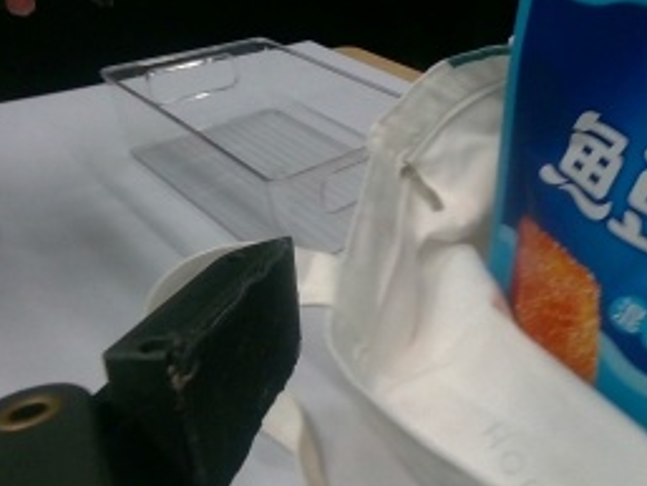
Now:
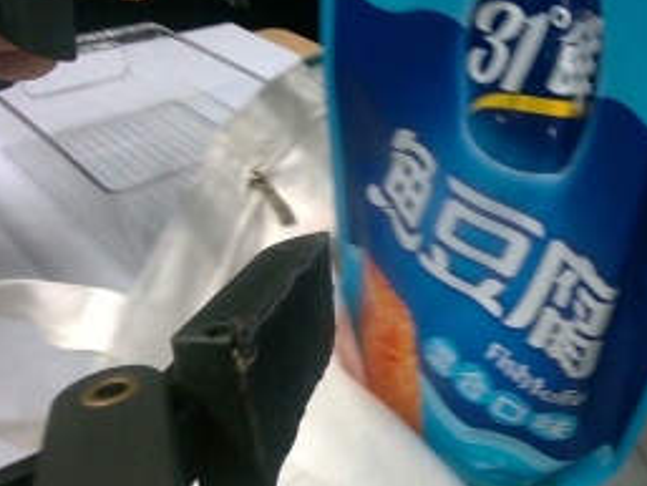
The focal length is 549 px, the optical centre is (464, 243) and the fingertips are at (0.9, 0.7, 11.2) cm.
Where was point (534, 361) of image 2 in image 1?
out of view
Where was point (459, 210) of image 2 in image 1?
out of view
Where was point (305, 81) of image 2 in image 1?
[446, 80]
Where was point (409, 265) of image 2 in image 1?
[594, 233]
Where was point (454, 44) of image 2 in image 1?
out of view
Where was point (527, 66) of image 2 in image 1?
out of view
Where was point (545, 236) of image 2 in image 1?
out of view
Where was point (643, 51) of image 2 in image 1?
out of view
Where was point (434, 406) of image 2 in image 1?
[613, 364]
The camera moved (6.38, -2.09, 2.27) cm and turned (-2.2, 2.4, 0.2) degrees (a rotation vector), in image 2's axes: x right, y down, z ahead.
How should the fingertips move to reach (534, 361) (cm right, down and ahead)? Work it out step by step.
Match in image 1: out of view, so can't triangulate
Estimated depth ≈ 17.2 cm
Right of the camera = (x - centre x) * depth / focal length = (534 - 464) * 17.2 / 549 = 2.2 cm
Down from the camera = (y - centre y) * depth / focal length = (361 - 243) * 17.2 / 549 = 3.7 cm
Offset = (right, down, depth) - fingertips = (2.2, 3.7, 17.2) - (0.9, 0.7, 11.2) = (1.3, 3.0, 6.0) cm
Between the fingers? no
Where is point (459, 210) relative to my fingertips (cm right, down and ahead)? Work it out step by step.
Match in image 1: out of view, so can't triangulate
Estimated depth ≈ 18.3 cm
Right of the camera = (x - centre x) * depth / focal length = (459 - 464) * 18.3 / 549 = -0.2 cm
Down from the camera = (y - centre y) * depth / focal length = (210 - 243) * 18.3 / 549 = -1.1 cm
Offset = (right, down, depth) - fingertips = (-0.2, -1.1, 18.3) - (0.9, 0.7, 11.2) = (-1.1, -1.8, 7.1) cm
Between the fingers? no
